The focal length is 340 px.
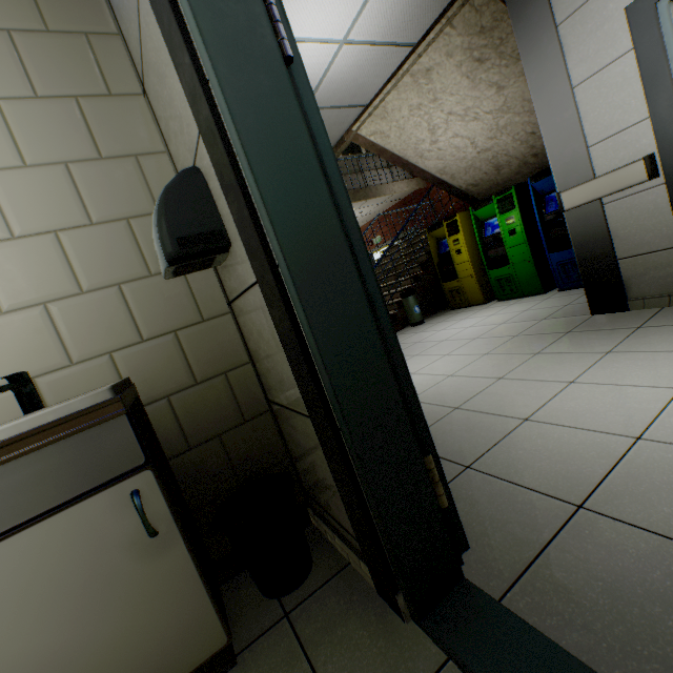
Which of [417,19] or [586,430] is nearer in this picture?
[586,430]

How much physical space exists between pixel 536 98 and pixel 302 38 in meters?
2.17

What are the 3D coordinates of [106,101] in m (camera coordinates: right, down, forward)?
(-0.95, -0.97, 1.39)

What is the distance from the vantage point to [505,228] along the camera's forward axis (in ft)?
16.2

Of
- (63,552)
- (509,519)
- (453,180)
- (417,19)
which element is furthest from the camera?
(453,180)

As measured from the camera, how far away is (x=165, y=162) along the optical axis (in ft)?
4.85

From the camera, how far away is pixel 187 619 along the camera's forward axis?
39.4 inches

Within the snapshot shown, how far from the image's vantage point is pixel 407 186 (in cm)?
996

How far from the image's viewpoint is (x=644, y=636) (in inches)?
31.4

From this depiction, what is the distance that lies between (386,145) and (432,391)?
425 cm

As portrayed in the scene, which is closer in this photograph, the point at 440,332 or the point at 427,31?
the point at 427,31

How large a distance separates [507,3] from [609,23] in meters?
0.89

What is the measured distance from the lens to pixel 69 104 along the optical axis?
4.37 feet

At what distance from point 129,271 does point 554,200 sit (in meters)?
5.04

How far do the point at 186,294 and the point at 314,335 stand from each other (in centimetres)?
87

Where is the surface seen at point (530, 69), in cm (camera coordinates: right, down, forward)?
(169, -232, 292)

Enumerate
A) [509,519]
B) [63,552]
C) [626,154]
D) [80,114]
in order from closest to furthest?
1. [63,552]
2. [509,519]
3. [80,114]
4. [626,154]

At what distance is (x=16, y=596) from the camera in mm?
834

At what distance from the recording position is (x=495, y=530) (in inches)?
48.6

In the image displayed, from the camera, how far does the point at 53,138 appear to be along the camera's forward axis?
51.2 inches

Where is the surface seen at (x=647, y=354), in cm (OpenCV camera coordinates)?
(194, 11, 210)

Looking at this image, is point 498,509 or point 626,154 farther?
point 626,154

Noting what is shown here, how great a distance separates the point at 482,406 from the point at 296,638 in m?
1.64
